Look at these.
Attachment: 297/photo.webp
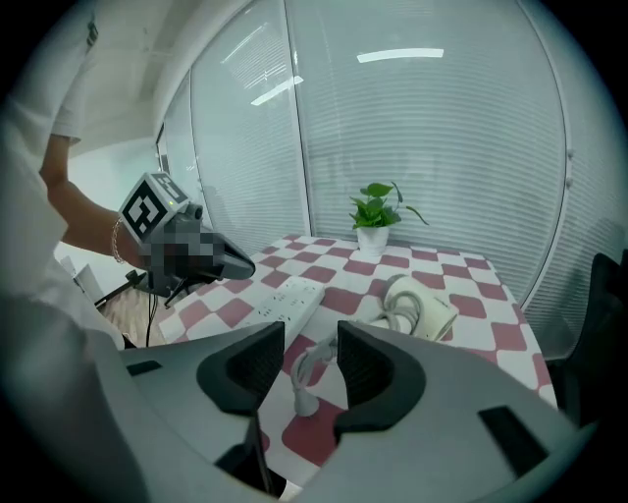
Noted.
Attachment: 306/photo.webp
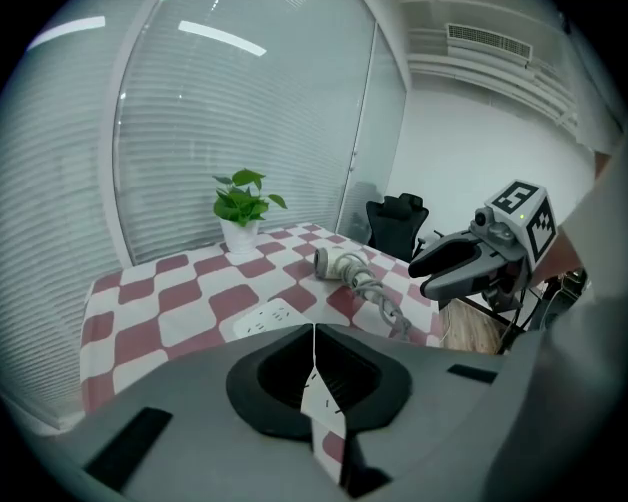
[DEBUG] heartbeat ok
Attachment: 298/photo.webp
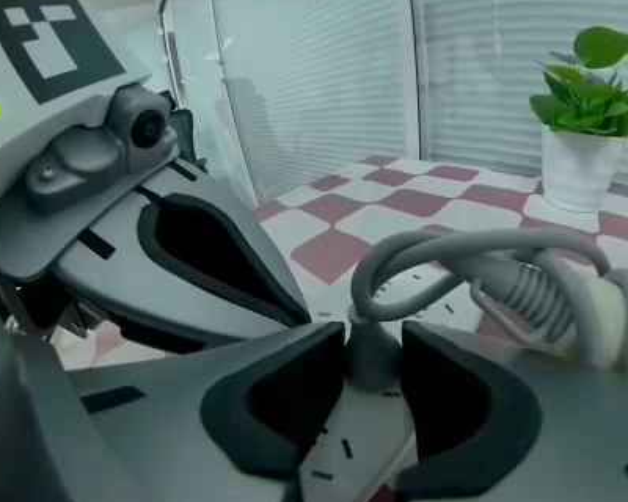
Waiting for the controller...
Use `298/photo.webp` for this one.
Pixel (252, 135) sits 1090 mm from the camera.
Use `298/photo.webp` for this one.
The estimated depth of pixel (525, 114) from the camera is 256 mm.
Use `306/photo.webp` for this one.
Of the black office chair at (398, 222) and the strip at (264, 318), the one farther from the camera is the black office chair.
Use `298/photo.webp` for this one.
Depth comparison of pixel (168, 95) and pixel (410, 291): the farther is pixel (168, 95).
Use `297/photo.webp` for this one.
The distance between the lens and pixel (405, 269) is 359 mm.
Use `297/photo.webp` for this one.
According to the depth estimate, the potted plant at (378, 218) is 355 mm from the camera.
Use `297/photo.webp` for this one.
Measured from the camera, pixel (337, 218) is 644 mm away.
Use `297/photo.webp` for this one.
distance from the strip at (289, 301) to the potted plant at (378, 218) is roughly 285 mm
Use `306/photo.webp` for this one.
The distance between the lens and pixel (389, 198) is 1123 mm.
